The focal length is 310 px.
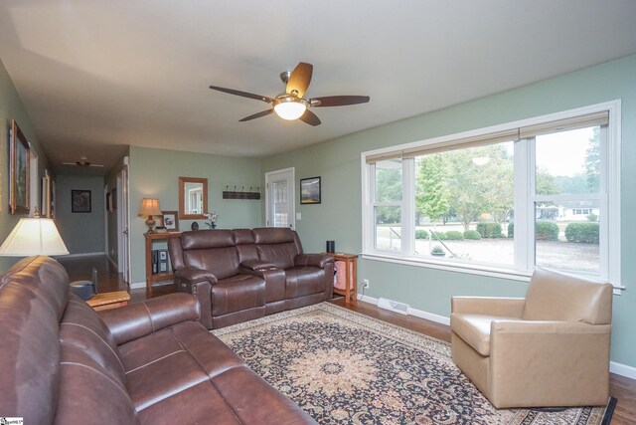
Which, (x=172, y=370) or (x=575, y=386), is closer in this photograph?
(x=172, y=370)

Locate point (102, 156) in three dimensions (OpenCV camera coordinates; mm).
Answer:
(-4240, -1097, 6203)

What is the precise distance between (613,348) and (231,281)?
136 inches

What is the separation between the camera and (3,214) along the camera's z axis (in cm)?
232

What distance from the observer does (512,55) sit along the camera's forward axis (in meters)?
2.29

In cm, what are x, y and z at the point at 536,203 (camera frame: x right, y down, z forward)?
(200, -8, 288)

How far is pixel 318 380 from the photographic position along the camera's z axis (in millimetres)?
2230

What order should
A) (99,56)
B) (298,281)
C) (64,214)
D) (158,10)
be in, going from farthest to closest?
(64,214) → (298,281) → (99,56) → (158,10)

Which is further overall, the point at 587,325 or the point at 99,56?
the point at 99,56

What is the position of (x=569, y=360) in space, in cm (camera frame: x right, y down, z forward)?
(152, 89, 189)

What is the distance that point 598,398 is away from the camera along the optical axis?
1.92m

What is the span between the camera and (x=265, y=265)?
3811mm

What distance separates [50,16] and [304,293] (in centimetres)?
334

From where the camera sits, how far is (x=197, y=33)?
6.48 ft

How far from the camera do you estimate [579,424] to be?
70.2 inches

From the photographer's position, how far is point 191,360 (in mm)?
1569

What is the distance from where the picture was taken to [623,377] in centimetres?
232

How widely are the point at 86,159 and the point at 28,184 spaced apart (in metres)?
3.85

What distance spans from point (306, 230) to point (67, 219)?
7854 mm

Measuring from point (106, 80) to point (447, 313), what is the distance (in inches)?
155

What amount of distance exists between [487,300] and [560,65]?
1.91 metres

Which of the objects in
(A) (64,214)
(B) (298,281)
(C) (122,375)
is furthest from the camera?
(A) (64,214)

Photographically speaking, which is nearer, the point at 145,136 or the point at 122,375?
the point at 122,375
